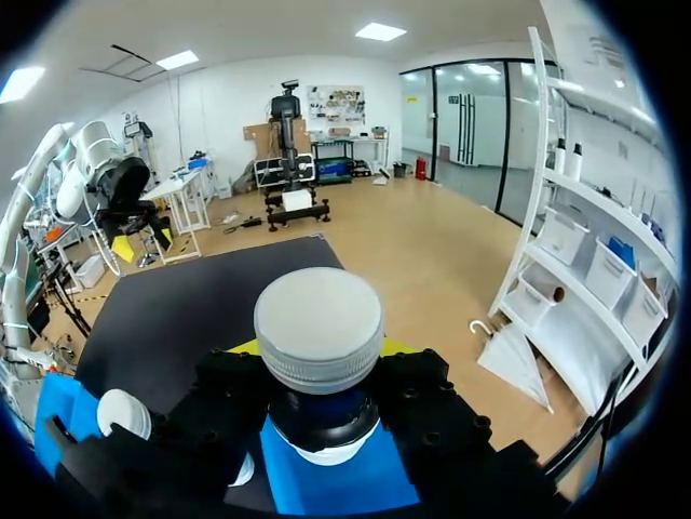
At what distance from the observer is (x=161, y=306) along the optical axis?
1.336ft

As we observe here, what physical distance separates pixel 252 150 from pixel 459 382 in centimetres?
418.9

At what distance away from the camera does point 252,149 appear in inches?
140.32

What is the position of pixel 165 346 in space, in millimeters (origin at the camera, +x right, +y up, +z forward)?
(-316, -177, 320)

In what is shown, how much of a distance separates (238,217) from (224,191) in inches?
46.71

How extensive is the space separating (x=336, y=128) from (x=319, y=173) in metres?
1.05

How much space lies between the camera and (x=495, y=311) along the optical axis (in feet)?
3.79

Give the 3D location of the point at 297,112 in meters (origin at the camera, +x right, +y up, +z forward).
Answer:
(-0.362, 1.436, 2.009)

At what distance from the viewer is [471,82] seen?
7.401 feet

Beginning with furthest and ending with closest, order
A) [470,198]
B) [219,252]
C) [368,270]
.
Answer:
[470,198]
[219,252]
[368,270]

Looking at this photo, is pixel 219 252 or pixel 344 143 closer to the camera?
pixel 219 252

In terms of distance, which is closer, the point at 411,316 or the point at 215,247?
the point at 411,316

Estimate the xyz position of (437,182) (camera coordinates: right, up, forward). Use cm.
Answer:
(191.4, 129.5, 372.3)

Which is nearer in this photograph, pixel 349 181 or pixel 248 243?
pixel 248 243

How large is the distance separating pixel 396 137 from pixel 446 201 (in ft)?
7.07

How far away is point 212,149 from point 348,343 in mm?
4291

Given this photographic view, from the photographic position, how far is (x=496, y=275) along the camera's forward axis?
1.58 metres

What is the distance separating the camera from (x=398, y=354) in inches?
3.36

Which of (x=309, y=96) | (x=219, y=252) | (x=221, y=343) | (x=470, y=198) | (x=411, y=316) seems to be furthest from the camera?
(x=309, y=96)

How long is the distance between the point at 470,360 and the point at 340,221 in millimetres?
1913

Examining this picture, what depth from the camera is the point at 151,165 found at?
2.95m

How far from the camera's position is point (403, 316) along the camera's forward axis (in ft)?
4.51

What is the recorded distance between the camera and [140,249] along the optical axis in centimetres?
212.4
